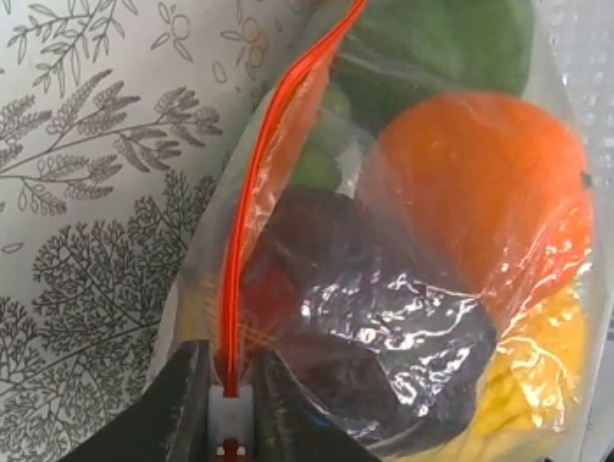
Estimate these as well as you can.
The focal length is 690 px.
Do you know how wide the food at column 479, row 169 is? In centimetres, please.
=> Approximately 6.8 cm
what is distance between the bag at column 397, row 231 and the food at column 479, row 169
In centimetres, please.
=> Approximately 3.2 cm
